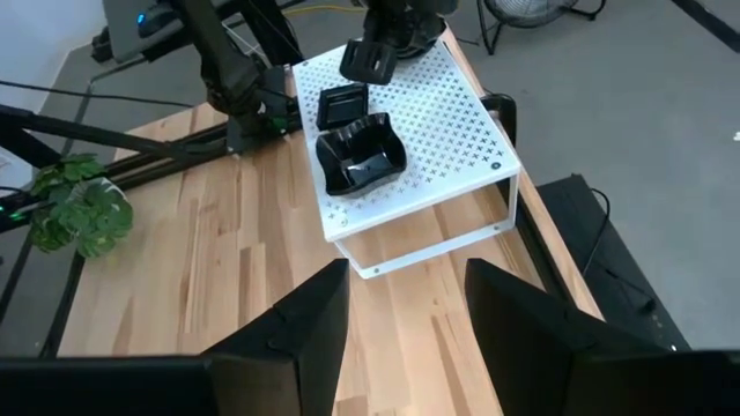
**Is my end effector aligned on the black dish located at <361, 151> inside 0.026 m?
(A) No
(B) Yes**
A

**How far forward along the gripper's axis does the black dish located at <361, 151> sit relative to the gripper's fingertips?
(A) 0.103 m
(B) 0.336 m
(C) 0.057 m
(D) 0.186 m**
B

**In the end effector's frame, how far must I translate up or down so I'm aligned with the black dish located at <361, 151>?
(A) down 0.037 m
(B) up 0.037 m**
A

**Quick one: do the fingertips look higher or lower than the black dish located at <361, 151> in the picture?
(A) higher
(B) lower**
B

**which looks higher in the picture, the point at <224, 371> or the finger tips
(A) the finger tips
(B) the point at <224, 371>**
A

